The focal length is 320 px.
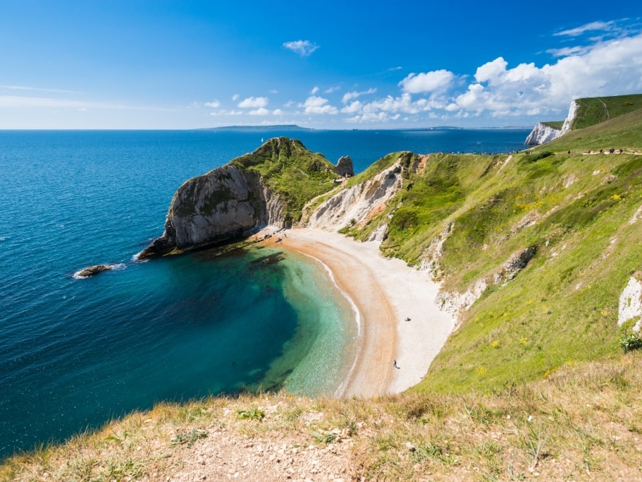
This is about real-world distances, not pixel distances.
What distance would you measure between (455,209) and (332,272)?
28523 millimetres

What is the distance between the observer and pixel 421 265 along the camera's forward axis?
185 ft

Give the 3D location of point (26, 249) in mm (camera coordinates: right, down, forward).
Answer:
(-65169, 1936, 67419)

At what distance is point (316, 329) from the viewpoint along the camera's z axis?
4666 centimetres

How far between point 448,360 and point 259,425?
2417 centimetres

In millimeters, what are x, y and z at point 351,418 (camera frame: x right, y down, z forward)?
(1357, 8129, 14698)

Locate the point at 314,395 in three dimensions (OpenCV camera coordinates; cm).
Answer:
(-78, 1719, 3542)

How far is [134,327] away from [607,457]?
52.4 metres

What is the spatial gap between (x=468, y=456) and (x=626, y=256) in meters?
23.6

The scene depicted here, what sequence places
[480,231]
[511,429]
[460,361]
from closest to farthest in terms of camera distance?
[511,429] → [460,361] → [480,231]

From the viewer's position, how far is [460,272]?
48.9 metres

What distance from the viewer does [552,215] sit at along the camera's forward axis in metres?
44.1

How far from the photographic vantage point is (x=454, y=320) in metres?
41.9

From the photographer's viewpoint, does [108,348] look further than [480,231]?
No

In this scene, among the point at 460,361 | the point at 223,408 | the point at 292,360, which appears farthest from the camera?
the point at 292,360

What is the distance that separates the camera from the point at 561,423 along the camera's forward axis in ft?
42.7

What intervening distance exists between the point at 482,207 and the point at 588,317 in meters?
33.3

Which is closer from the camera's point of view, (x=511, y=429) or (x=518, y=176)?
(x=511, y=429)

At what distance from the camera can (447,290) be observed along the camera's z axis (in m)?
46.6

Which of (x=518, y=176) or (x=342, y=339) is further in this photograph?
(x=518, y=176)

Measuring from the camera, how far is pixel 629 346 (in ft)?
62.9

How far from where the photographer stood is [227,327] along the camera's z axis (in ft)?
158

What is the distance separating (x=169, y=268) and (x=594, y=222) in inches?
2830
